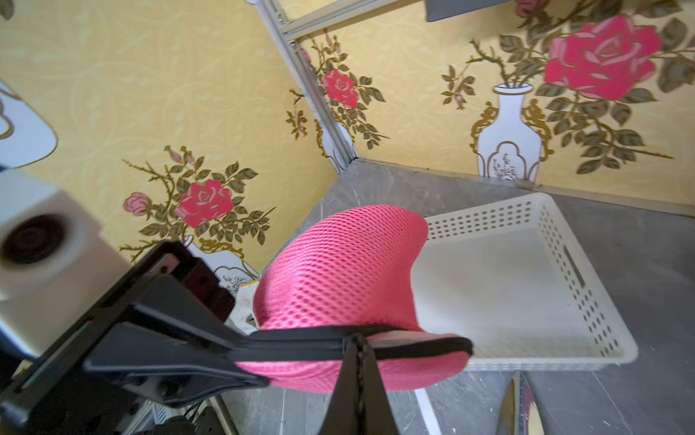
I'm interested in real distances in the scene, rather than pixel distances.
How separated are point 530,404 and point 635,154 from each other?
1.357ft

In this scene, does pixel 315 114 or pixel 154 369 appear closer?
pixel 154 369

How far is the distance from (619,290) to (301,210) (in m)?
0.78

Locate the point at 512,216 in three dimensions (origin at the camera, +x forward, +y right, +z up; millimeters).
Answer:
(463, 298, 5)

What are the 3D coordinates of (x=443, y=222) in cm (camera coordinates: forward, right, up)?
(49.3, 17.9, -0.7)

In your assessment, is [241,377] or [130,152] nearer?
[241,377]

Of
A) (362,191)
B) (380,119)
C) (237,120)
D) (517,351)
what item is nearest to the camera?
(517,351)

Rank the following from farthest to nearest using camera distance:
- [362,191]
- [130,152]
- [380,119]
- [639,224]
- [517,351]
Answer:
[362,191]
[380,119]
[130,152]
[639,224]
[517,351]

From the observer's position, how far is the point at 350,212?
0.17m

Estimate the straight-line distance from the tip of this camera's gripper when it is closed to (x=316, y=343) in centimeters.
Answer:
2.4

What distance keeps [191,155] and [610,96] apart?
812 millimetres

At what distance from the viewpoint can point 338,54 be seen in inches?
24.97

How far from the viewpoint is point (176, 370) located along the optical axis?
4.68 inches

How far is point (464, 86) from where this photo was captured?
0.50m

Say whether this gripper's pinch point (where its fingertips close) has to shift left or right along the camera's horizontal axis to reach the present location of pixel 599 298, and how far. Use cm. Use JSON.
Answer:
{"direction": "right", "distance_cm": 31.6}

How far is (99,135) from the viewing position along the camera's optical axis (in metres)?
0.46

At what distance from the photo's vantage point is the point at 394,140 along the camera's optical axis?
731mm

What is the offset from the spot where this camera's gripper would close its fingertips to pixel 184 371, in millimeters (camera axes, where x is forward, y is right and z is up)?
(24, -84, -19)

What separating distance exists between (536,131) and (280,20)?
2.149 ft

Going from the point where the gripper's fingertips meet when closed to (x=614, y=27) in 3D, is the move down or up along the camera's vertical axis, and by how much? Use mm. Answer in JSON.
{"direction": "up", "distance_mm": 291}

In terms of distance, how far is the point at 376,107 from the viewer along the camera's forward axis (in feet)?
2.25

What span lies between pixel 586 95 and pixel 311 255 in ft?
1.69

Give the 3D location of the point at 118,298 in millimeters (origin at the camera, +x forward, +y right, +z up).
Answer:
(138, -134, -42)

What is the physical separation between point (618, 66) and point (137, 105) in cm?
83.3

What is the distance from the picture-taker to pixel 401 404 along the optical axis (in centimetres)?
39.7

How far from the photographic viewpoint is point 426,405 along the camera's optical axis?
0.38m
